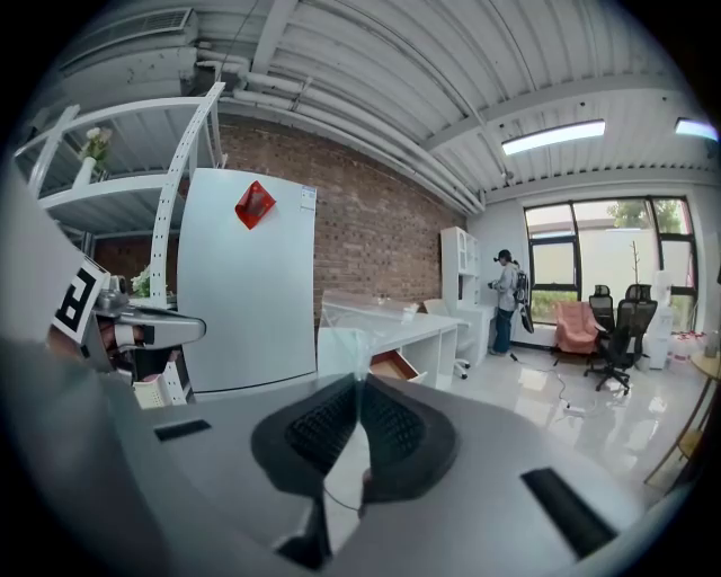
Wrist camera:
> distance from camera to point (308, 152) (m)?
1.231 m
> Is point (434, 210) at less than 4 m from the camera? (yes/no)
Yes
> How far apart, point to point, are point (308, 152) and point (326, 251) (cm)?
94.8 cm
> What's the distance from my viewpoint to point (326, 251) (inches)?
54.3 in
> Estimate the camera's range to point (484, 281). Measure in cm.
291.0 cm
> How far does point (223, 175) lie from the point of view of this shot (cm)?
45.1 cm
